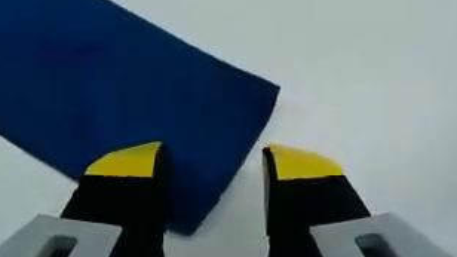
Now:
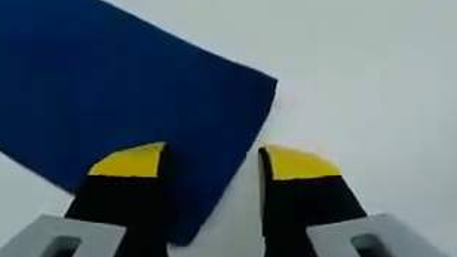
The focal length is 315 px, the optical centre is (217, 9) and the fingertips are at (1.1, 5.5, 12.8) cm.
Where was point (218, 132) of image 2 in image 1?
[218, 135]
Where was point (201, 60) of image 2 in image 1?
[206, 63]
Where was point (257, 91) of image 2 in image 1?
[258, 97]
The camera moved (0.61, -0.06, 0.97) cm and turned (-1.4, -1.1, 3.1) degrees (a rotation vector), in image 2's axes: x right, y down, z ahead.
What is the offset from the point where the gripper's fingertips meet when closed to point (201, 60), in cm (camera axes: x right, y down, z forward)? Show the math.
In image 1: (206, 63)
Lens distortion: small
Without the rotation = (206, 63) rotated by (1.4, 1.1, -3.1) degrees = (215, 55)
Disparity in x = 215 - 201 = 14 px
Pixels from centre = 215 - 217 = -2 px
Depth = (focal length * move right - pixels from centre * move ahead) / disparity = (315 * 0.61 - (-2) * 0.97) / 14 = (192.15 - (-1.94)) / 14 = 194.09 / 14 = 13.9 cm
Right of the camera = (x - centre x) * depth / focal length = (201 - 217) * 13.9 / 315 = -0.7 cm
Down from the camera = (y - centre y) * depth / focal length = (60 - 9) * 13.9 / 315 = 2.3 cm
From the fingertips = (right, down, depth) - fingertips = (-0.7, 2.3, 13.9) - (1.1, 5.5, 12.8) = (-1.8, -3.2, 1.1) cm
Between the fingers? no
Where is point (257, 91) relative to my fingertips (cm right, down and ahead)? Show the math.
In image 1: (258, 97)
Lens distortion: too large to triangulate
Depth by eye: about 13.3 cm
Right of the camera = (x - centre x) * depth / focal length = (257 - 217) * 13.3 / 315 = 1.7 cm
Down from the camera = (y - centre y) * depth / focal length = (91 - 9) * 13.3 / 315 = 3.5 cm
From the fingertips = (right, down, depth) - fingertips = (1.7, 3.5, 13.3) - (1.1, 5.5, 12.8) = (0.6, -2.0, 0.5) cm
Between the fingers? no
